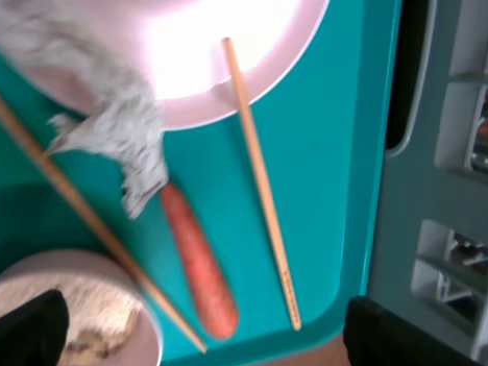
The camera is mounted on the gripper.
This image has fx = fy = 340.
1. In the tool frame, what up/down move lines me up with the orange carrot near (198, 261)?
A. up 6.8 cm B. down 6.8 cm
B
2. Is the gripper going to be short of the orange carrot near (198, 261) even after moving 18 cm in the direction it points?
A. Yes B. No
B
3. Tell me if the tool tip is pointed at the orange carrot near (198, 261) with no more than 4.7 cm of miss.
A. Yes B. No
B
